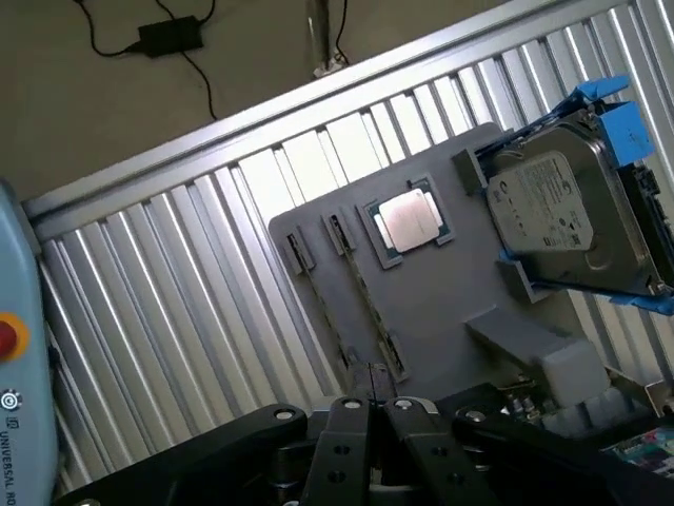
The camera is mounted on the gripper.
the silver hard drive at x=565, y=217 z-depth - 24.3 cm
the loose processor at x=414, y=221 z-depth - 33.0 cm
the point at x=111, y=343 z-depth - 35.0 cm
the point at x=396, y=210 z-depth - 32.9 cm
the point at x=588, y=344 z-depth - 21.1 cm
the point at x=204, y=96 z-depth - 120.3 cm
